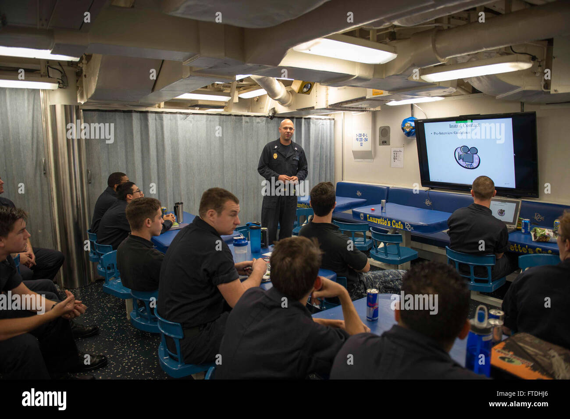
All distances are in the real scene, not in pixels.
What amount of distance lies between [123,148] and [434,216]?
4.39m

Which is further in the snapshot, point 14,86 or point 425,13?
point 14,86

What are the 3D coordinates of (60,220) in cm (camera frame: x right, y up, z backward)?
(-292, -14, -487)

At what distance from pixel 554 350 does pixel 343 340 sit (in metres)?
0.86

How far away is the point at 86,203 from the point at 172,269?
3.55 metres

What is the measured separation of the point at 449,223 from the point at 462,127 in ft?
7.45

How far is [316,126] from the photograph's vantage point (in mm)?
7352

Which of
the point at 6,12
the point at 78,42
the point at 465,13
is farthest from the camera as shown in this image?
the point at 465,13

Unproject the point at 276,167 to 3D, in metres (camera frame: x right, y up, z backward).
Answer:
(-0.13, 0.62, -5.57)

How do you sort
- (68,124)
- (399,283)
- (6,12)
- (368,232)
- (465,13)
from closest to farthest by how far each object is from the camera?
(6,12), (399,283), (465,13), (68,124), (368,232)

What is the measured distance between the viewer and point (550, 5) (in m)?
2.68

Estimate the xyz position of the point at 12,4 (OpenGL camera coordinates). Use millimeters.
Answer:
(-1342, 1011, -1844)

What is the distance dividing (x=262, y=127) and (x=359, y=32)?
101 inches

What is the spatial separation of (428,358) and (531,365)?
2.05 ft

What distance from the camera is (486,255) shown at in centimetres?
351

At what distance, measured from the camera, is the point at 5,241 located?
89.9 inches

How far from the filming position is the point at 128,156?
5.41 m

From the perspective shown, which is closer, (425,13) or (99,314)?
(425,13)

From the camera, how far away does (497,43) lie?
9.62ft

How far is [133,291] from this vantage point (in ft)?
9.15

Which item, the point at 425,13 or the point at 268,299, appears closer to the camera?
the point at 268,299

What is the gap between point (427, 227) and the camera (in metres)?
4.48

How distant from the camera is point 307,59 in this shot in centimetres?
334
